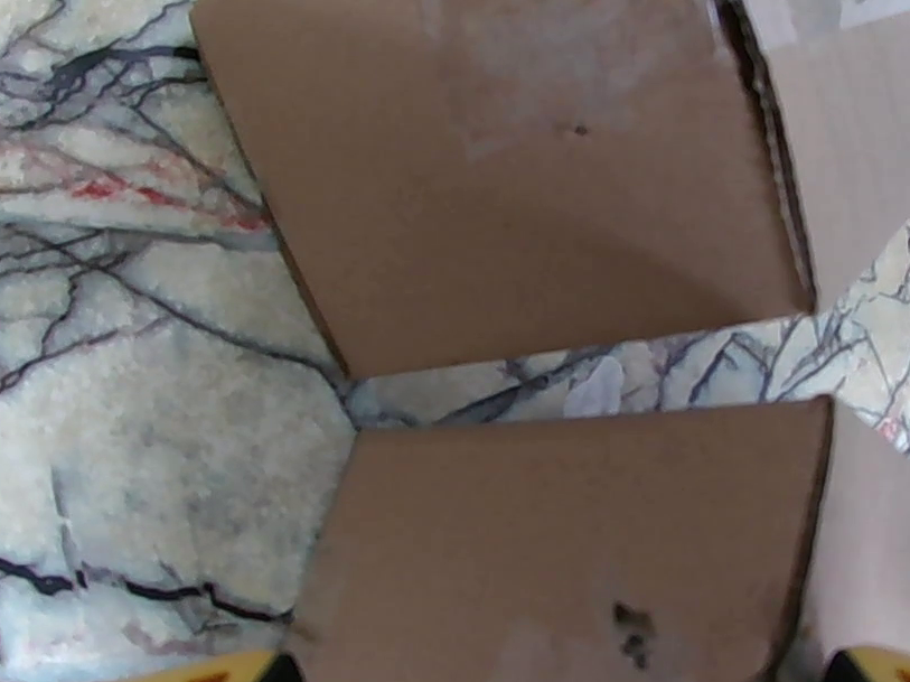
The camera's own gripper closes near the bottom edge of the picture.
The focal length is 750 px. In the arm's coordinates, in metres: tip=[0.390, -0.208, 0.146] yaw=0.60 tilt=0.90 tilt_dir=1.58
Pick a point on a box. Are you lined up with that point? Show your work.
Box: pixel (565, 58)
Going straight down, the gripper lands at: (253, 568)
Error right in the picture ≈ 0.007 m
Error up in the picture ≈ 0.092 m
Picture right, in the arm's axes = (cos(yaw), sin(yaw)) = (cos(0.60), sin(0.60)) = (0.825, 0.565)
Picture up, in the arm's axes = (-sin(yaw), cos(yaw)) = (-0.565, 0.825)
Move = error right × picture right + error up × picture up = 0.007 × (0.825, 0.565) + 0.092 × (-0.565, 0.825) = (-0.046, 0.080) m
New position = tip + move = (0.390, -0.208) + (-0.046, 0.080) = (0.344, -0.128) m
Distance to move = √((-0.046)² + 0.080²) = 0.092 m
Lined up (within 0.02 m)? 0.092 ≥ 0.02, so no
